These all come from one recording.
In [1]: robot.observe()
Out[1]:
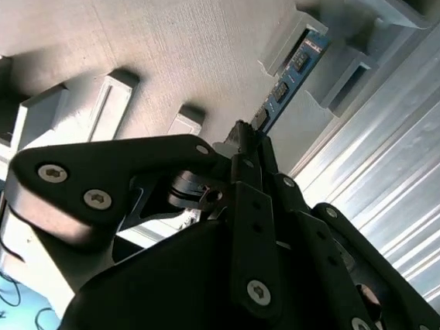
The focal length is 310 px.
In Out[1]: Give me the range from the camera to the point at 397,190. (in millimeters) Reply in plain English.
Seen from the camera, the point at 397,190 lies at a depth of 232 millimetres.
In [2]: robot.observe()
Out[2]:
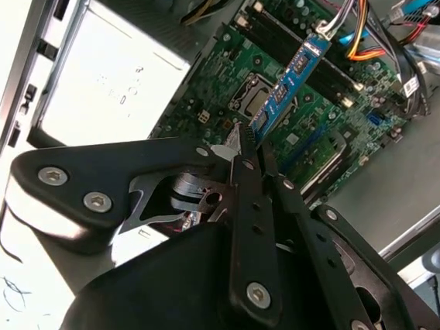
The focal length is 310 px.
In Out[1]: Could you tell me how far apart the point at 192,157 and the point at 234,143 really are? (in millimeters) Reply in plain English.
Measured in 3D, the distance from the point at 192,157 to the point at 234,143 is 43 millimetres.
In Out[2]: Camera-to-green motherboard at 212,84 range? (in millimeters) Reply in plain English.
The camera sees the green motherboard at 212,84 at a depth of 366 millimetres.
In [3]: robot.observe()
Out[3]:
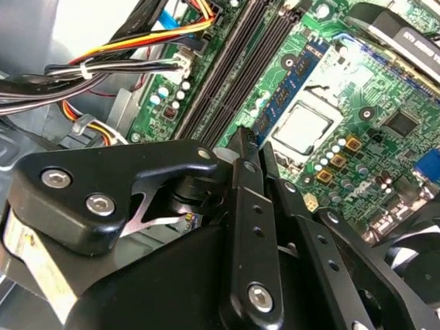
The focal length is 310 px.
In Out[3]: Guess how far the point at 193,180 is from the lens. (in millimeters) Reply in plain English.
The point at 193,180 appears at a camera distance of 112 millimetres.
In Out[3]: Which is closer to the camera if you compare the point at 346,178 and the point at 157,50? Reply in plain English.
Between the point at 346,178 and the point at 157,50, the one that comes first in depth is the point at 157,50.
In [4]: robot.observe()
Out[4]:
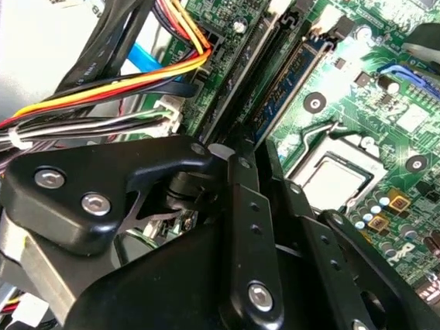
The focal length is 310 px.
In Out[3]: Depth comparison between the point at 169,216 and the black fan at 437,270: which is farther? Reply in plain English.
When the point at 169,216 and the black fan at 437,270 are compared by camera distance, the farther is the black fan at 437,270.
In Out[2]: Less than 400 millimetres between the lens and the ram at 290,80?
yes
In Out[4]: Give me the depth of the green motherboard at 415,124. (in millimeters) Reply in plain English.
The range from the camera to the green motherboard at 415,124 is 165 millimetres.
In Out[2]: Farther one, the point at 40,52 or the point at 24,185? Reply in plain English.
Between the point at 40,52 and the point at 24,185, the one lying at greater depth is the point at 40,52.
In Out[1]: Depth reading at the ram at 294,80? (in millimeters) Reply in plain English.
The estimated depth of the ram at 294,80 from the camera is 149 millimetres.
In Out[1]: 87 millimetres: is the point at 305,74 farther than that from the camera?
yes
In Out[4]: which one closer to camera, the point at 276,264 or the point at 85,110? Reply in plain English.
Weighing the point at 276,264 against the point at 85,110 for camera distance, the nearer is the point at 276,264.
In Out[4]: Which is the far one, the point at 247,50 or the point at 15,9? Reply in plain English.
Seen from the camera, of the point at 247,50 and the point at 15,9 the further one is the point at 15,9.
